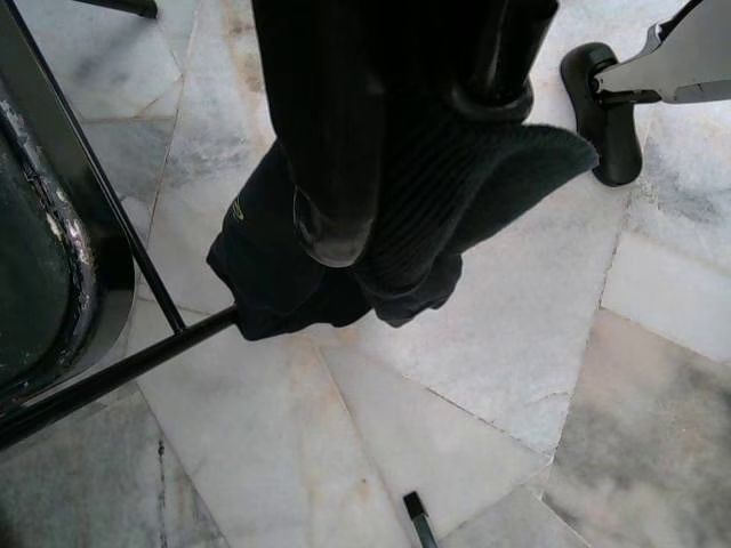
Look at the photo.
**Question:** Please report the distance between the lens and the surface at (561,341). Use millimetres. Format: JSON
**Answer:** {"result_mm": 617}

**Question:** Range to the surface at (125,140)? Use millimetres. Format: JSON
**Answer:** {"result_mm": 642}

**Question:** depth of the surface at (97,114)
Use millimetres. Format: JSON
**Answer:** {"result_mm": 642}

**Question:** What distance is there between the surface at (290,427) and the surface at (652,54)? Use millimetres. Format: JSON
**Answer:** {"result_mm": 603}

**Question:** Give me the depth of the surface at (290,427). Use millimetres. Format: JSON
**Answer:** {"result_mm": 643}

